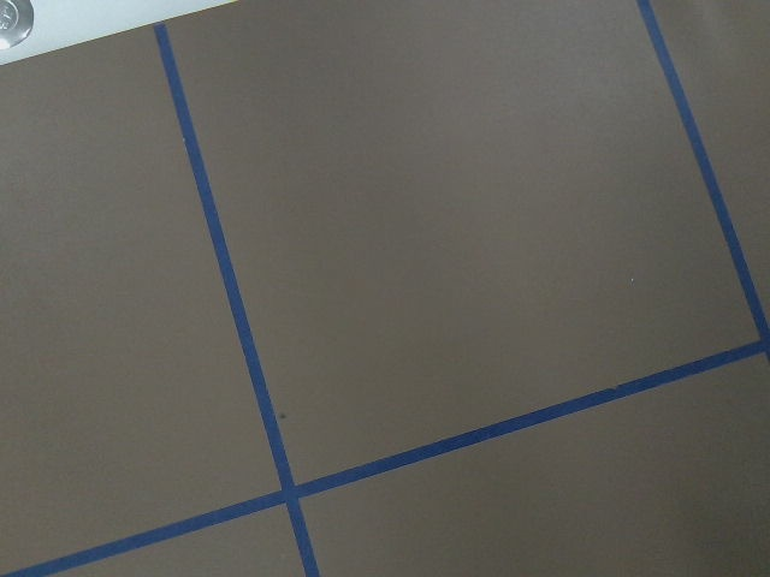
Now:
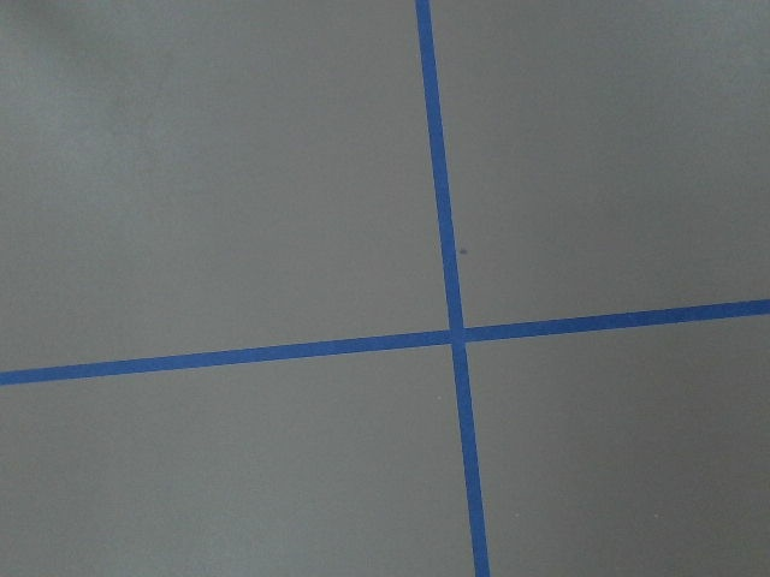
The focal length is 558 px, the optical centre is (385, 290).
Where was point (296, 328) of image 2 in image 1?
[136, 519]
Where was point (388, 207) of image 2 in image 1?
[206, 387]
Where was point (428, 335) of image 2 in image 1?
[263, 500]
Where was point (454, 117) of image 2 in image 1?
[254, 295]
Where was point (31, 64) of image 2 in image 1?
out of view
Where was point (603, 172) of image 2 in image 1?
[391, 323]
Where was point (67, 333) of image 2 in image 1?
out of view
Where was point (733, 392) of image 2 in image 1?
[532, 494]
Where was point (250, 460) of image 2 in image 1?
out of view
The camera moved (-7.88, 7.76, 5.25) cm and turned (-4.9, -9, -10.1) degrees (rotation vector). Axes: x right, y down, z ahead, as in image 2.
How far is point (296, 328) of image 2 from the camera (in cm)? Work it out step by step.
Match in image 1: (136, 519)
Lens distortion: small
Corrected for the turn = (136, 519) rotated by (4.9, 9, 10.1) degrees = (211, 418)
Parallax in y = 418 - 328 = 90 px
Pixels from centre = 418 - 290 = 128 px
Depth = (focal length * move down - pixels from centre * move ahead) / parallax = (558 * 7.76 - 128 * 5.25) / 90 = (4330.08 - 672) / 90 = 3658.08 / 90 = 40.6 cm
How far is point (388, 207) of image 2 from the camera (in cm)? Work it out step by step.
Match in image 1: (206, 387)
Lens distortion: small
Corrected for the turn = (206, 387) rotated by (4.9, 9, 10.1) degrees = (290, 312)
Parallax in y = 312 - 207 = 105 px
Pixels from centre = 312 - 290 = 22 px
Depth = (focal length * move down - pixels from centre * move ahead) / parallax = (558 * 7.76 - 22 * 5.25) / 105 = (4330.08 - 115.5) / 105 = 4214.58 / 105 = 40.1 cm
